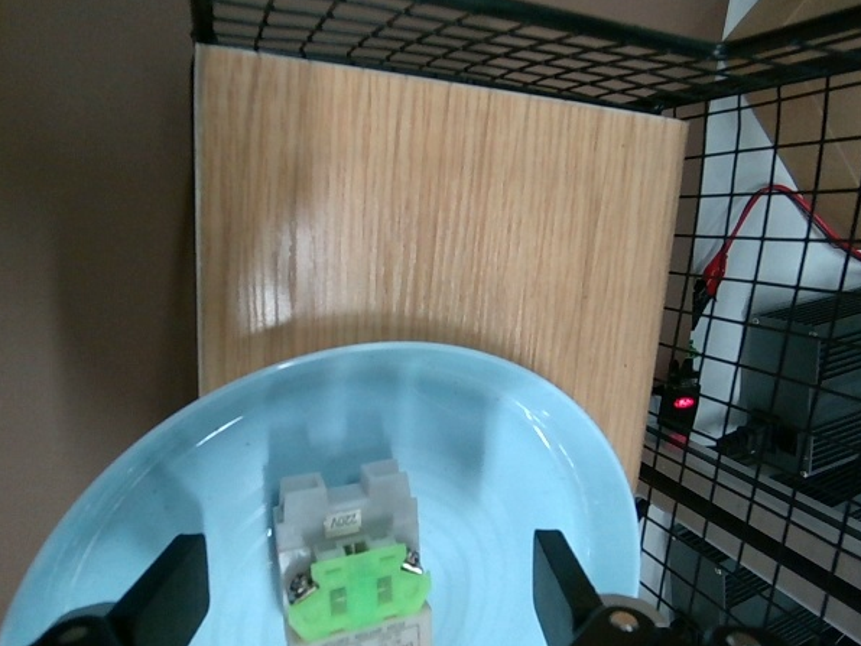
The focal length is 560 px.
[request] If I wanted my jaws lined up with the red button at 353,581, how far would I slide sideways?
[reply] 0.004 m to the left
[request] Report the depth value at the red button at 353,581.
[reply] 0.145 m
